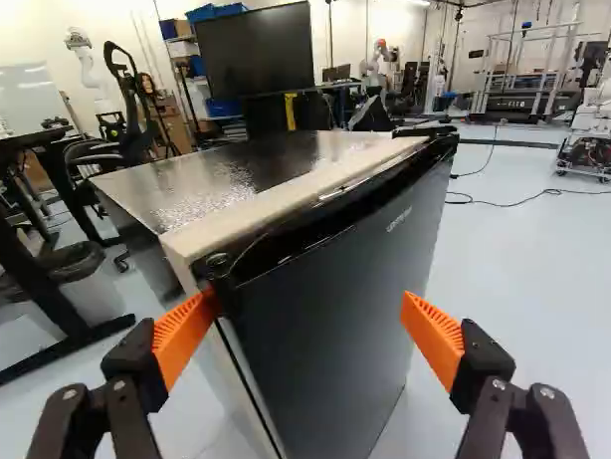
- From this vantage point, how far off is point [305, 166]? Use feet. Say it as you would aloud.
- one foot
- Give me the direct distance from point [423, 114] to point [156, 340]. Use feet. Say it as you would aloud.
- twenty-nine feet
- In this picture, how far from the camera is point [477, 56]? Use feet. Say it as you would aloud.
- twenty-three feet
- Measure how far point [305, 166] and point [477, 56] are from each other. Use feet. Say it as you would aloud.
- thirty-two feet
